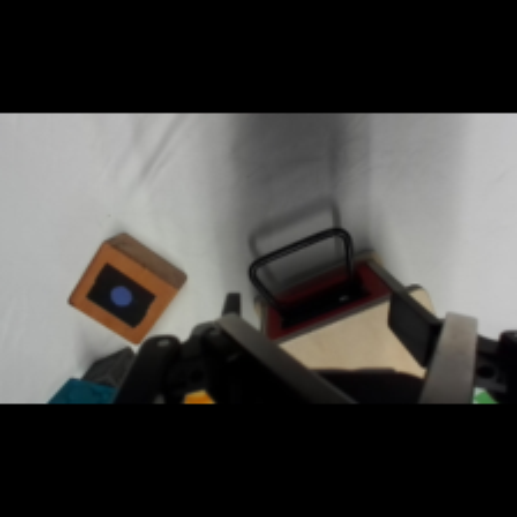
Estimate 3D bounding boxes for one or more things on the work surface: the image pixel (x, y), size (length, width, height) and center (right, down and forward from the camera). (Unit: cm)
orange wooden block: [125, 287], [9.3, 8.9, 3.8], [-14.2, 3.2, 31.4] cm

